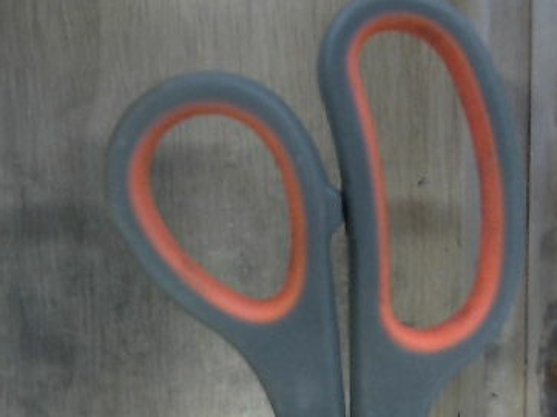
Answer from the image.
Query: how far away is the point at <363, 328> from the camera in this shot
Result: about 13.8 centimeters
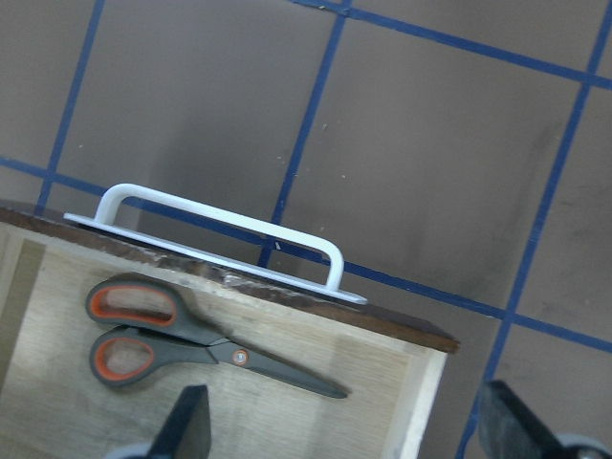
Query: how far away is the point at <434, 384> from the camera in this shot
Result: about 26.9 centimeters
